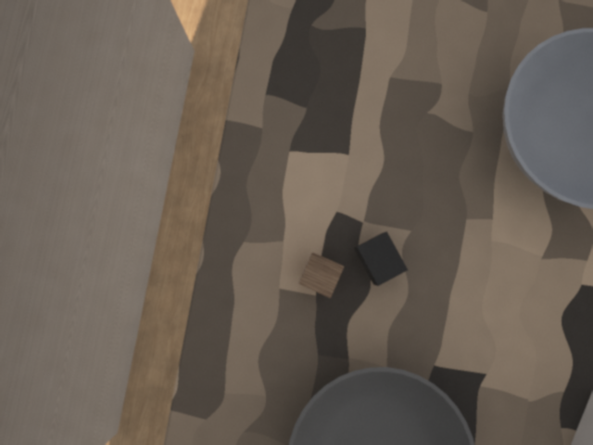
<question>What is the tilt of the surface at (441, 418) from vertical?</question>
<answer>41 degrees.</answer>
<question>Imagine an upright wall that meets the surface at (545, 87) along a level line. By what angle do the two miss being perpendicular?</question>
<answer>36 degrees.</answer>
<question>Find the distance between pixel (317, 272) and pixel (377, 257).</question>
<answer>49 millimetres.</answer>
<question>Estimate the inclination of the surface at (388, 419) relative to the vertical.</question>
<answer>90 degrees.</answer>
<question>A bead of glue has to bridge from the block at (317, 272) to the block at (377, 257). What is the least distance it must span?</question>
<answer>17 millimetres.</answer>
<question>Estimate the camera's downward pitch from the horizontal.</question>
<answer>84 degrees.</answer>
